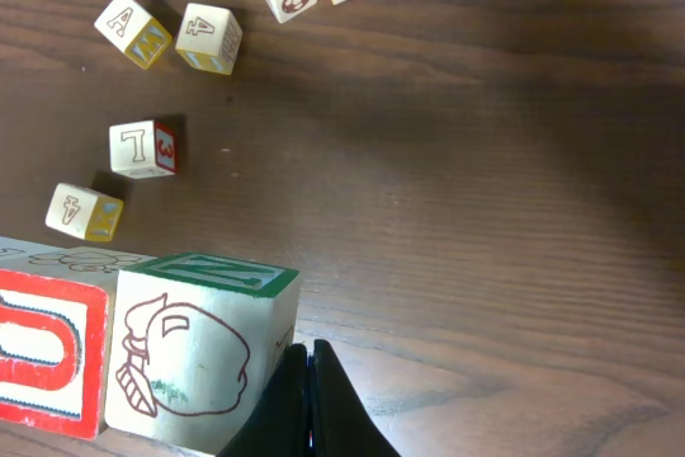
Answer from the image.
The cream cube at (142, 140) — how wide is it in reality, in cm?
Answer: 3.8
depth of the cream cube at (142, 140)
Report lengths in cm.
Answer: 25.1
